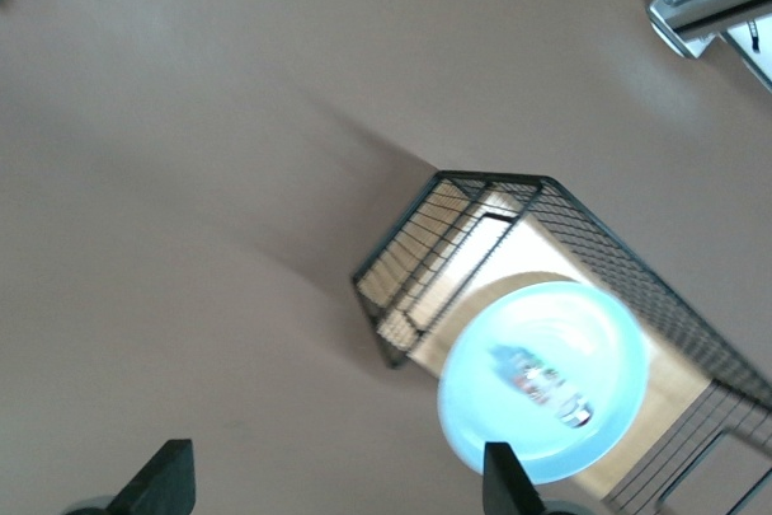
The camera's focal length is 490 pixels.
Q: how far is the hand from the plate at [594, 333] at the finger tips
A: 33.7 centimetres
